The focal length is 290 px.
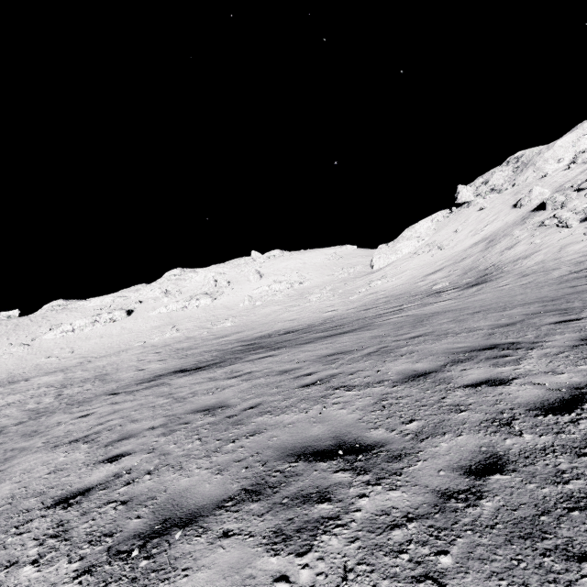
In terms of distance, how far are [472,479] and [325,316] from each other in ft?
87.3

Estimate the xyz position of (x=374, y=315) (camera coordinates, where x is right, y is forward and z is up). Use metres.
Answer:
(5.66, 20.45, -1.57)

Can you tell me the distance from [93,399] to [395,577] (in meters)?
16.3

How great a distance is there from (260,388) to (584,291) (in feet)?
38.2

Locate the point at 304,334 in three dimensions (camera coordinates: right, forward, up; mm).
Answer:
(691, 19219, -2673)

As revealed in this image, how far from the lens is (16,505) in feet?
13.5

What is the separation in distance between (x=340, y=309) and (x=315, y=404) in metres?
26.2

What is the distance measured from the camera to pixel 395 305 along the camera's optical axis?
23.4 m

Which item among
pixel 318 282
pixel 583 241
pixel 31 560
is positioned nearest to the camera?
pixel 31 560

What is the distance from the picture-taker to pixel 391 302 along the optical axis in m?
25.9

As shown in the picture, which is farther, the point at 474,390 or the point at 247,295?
the point at 247,295

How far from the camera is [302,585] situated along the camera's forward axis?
1.70 m

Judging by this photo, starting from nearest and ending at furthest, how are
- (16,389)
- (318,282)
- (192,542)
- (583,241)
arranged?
(192,542), (583,241), (16,389), (318,282)

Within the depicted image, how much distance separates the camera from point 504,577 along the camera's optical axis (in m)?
1.47

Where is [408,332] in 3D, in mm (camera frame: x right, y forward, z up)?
(3885, 9906, -1316)

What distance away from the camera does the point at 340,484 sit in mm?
2551

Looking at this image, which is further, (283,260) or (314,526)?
(283,260)

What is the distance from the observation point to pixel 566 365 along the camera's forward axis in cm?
392

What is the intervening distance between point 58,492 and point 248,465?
3.01 meters

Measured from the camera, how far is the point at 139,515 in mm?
2879

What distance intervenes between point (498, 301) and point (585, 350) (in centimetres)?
1009

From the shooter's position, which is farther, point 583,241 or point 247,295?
point 247,295

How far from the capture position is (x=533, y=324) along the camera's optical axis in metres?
6.83
